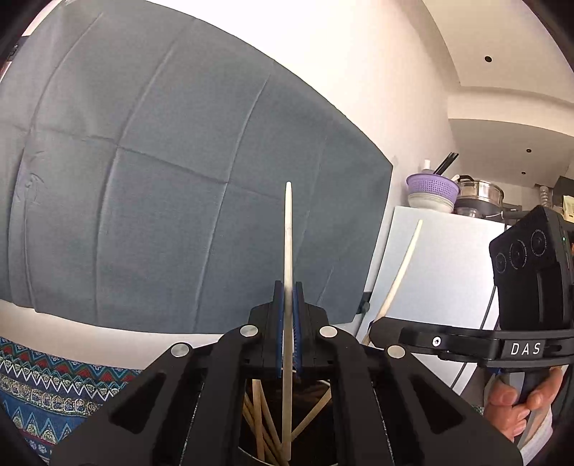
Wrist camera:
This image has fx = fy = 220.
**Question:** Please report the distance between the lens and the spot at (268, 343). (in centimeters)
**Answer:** 7.4 cm

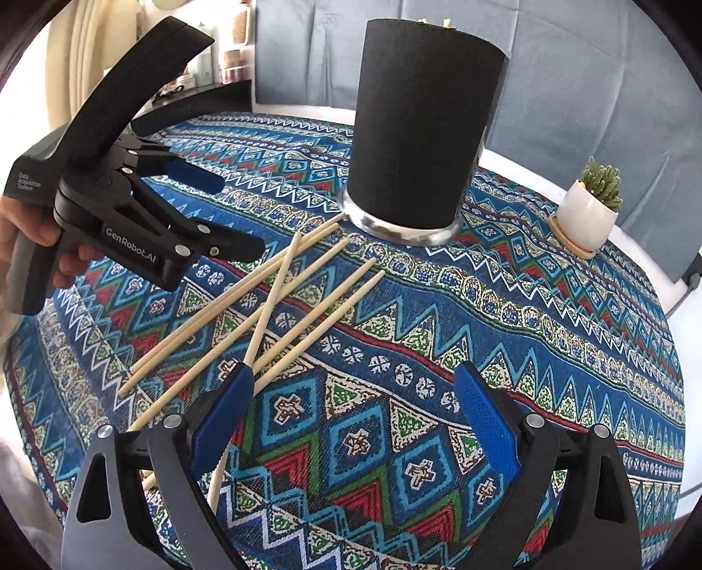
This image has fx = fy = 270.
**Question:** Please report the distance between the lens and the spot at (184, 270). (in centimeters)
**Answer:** 9.4 cm

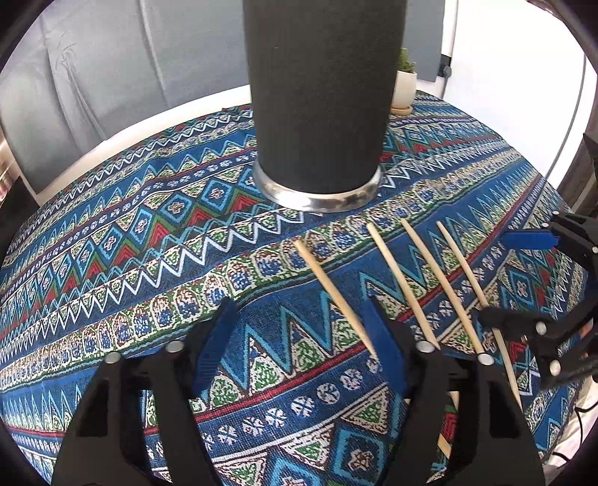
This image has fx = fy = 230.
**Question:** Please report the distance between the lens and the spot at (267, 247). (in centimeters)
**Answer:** 14.9 cm

